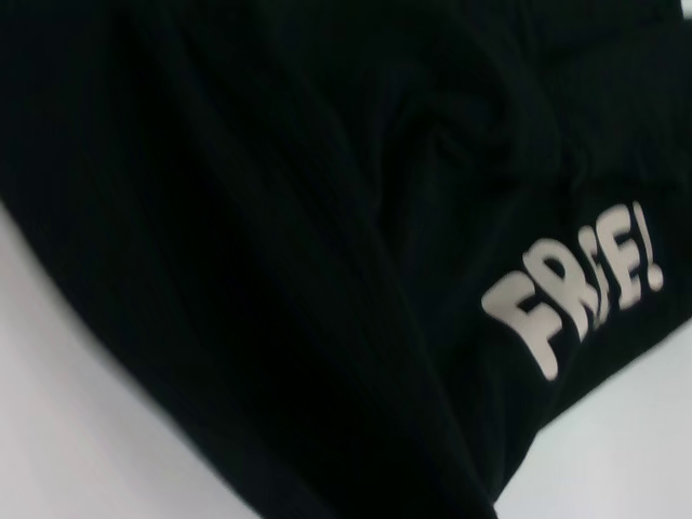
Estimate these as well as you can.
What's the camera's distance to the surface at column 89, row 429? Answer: 19.3 cm
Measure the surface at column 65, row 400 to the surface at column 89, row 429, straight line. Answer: 1.1 cm
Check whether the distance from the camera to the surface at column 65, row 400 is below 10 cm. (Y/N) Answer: N
